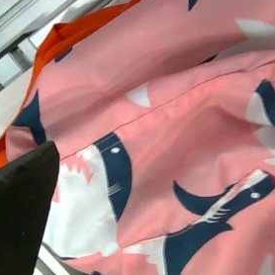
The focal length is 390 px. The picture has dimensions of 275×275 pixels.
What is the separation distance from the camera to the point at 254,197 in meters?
0.208

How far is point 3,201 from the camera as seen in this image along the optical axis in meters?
0.106

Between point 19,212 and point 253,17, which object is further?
point 253,17

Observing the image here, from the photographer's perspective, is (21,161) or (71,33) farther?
(71,33)

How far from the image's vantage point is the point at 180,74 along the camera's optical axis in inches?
7.14

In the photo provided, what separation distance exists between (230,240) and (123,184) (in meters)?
0.068

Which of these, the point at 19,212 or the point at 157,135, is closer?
the point at 19,212

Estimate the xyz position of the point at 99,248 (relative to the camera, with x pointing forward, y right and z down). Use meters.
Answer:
(0.229, -0.022, 0.063)

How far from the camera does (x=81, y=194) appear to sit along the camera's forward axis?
0.693 feet

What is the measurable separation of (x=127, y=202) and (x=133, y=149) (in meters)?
0.030

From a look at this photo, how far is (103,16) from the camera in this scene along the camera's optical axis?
0.755 ft

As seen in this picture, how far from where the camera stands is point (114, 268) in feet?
0.826

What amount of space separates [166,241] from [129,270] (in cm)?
4.1

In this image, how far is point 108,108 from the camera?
192 mm

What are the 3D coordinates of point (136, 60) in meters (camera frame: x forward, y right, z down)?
(0.183, -0.001, -0.037)

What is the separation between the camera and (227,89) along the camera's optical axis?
0.184 m

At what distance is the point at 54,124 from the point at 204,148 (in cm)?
7.9

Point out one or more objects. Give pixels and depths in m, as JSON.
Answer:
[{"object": "pink shorts", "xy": [229, 157], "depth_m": 0.192}]
